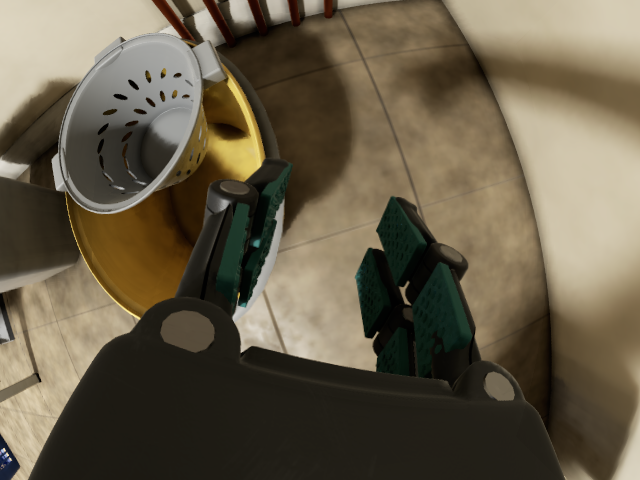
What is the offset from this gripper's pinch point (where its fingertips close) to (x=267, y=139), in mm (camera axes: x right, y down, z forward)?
(-58, -106, 161)

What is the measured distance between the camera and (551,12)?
25.0cm

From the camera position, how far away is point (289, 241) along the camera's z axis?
536 millimetres

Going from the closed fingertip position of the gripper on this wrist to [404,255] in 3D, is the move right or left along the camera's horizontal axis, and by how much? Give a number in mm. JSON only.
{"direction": "right", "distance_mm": 28}

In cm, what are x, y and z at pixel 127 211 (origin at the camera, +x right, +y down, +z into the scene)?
(-31.0, -4.6, 39.6)

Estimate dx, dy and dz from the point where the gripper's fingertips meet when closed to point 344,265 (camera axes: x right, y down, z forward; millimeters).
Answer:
(42, 46, 405)

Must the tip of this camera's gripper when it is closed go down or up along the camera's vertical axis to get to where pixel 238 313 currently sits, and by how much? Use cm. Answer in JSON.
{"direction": "down", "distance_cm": 7.7}

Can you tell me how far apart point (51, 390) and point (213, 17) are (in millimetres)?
1181

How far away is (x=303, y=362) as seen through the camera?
44 mm

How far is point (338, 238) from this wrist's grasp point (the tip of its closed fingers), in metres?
0.41

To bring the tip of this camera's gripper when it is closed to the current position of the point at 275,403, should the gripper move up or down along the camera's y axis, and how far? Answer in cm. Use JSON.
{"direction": "down", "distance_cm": 1.9}

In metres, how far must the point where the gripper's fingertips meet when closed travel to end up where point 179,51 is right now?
0.29

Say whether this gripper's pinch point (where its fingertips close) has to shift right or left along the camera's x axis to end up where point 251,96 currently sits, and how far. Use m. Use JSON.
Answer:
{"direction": "left", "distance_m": 0.079}

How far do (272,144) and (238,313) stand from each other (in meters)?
0.18

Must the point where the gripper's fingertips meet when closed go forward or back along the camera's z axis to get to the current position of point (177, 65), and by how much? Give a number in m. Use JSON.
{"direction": "forward", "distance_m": 0.153}

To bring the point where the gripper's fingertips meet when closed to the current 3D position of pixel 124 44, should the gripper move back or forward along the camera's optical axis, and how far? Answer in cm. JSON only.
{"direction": "forward", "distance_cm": 11.8}

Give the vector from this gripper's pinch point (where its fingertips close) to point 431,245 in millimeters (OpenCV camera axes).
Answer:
(36, 1, -34)

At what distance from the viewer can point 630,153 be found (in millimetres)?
226

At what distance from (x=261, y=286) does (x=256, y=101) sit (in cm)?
20.0

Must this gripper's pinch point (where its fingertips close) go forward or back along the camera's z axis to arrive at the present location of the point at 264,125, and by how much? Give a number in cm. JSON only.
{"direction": "forward", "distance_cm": 16.0}
